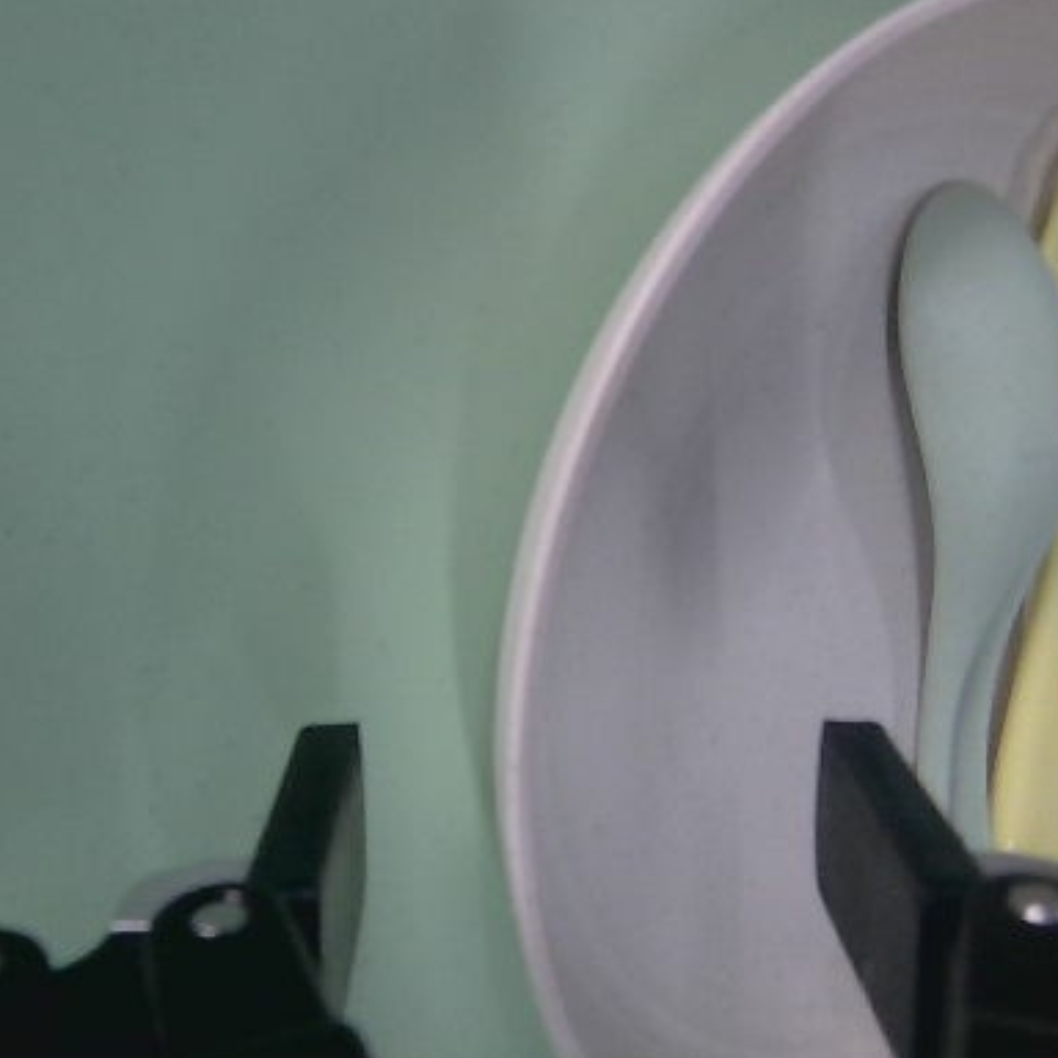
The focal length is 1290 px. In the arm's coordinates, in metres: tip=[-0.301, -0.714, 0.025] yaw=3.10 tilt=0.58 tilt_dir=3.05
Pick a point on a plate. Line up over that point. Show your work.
Plate: pixel (720, 563)
Going straight down, the gripper lands at: (542, 754)
Error right in the image: about 0.034 m
Error up in the image: about 0.019 m
Image right, in the arm's axes = (cos(yaw), sin(yaw)) = (cos(3.10), sin(3.10)) = (-0.999, 0.042)
Image up, in the arm's axes = (-sin(yaw), cos(yaw)) = (-0.042, -0.999)
Move = error right * image right + error up * image up = 0.034 * (-0.999, 0.042) + 0.019 * (-0.042, -0.999) = (-0.035, -0.018) m
New position = tip + move = (-0.301, -0.714) + (-0.035, -0.018) = (-0.336, -0.732) m
Distance to move = sqrt((-0.035)^2 + (-0.018)^2) = 0.039 m
Lined up before moving (within 0.02 m)? 0.039 >= 0.02, so no
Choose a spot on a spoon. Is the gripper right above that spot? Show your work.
Spoon: pixel (990, 354)
Going straight down, the gripper lands at: (542, 754)
Error right in the image: about 0.070 m
Error up in the image: about 0.048 m
Image right, in the arm's axes = (cos(yaw), sin(yaw)) = (cos(3.10), sin(3.10)) = (-0.999, 0.042)
Image up, in the arm's axes = (-sin(yaw), cos(yaw)) = (-0.042, -0.999)
Move = error right * image right + error up * image up = 0.070 * (-0.999, 0.042) + 0.048 * (-0.042, -0.999) = (-0.072, -0.045) m
New position = tip + move = (-0.301, -0.714) + (-0.072, -0.045) = (-0.373, -0.759) m
Distance to move = sqrt((-0.072)^2 + (-0.045)^2) = 0.085 m
Lined up (within 0.02 m)? 0.085 >= 0.02, so no
